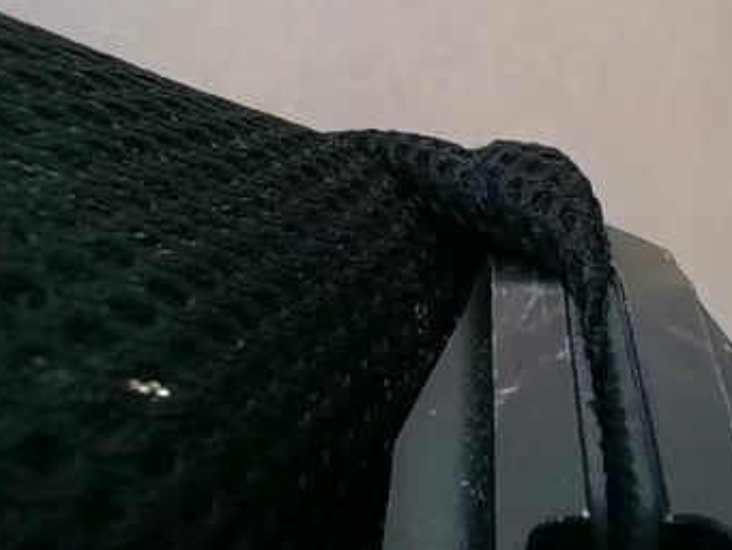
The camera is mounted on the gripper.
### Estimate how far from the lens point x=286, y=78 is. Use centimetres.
16.0 centimetres

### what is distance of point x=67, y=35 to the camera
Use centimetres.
12.0 centimetres

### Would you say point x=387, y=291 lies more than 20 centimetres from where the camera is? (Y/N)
N

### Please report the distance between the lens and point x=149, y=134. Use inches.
3.8 inches

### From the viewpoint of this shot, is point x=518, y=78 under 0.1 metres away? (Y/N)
N

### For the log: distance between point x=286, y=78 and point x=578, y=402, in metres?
0.111 metres

